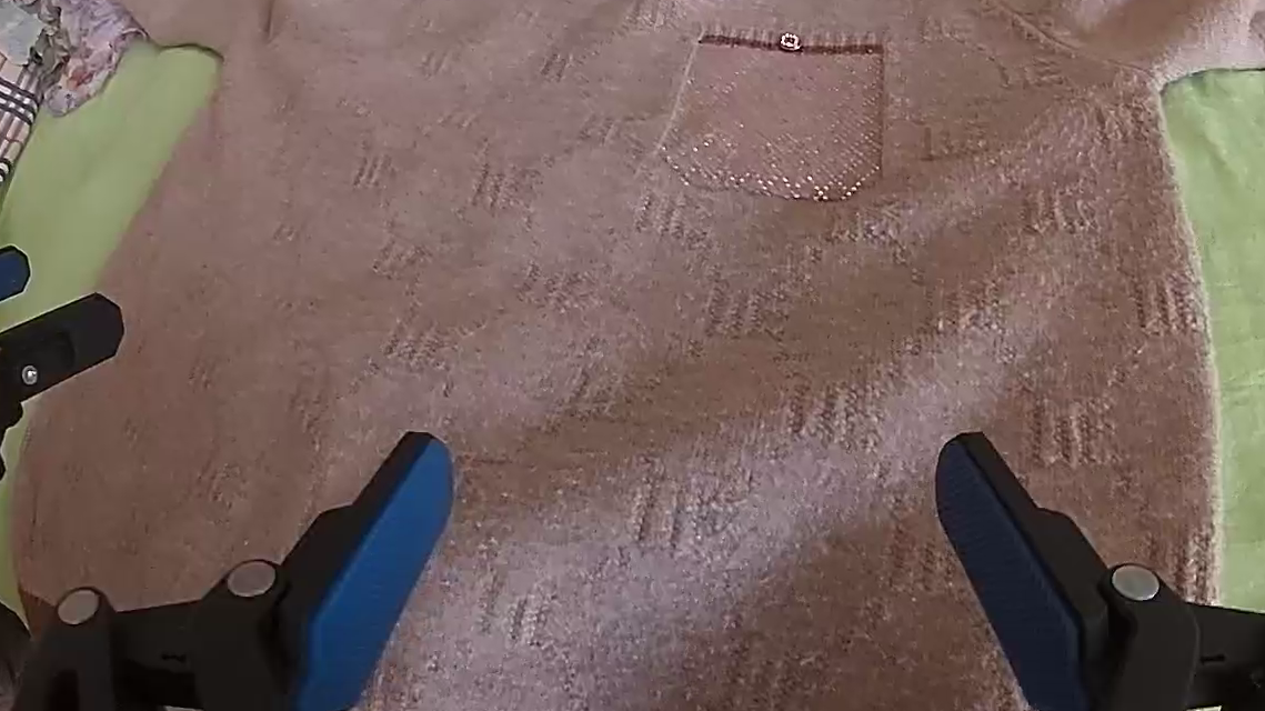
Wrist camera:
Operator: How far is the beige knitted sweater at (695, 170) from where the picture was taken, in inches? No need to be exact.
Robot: 9 in.
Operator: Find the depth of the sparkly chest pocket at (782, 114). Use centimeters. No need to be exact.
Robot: 24 cm.
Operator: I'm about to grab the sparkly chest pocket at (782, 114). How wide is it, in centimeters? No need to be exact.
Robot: 8 cm.
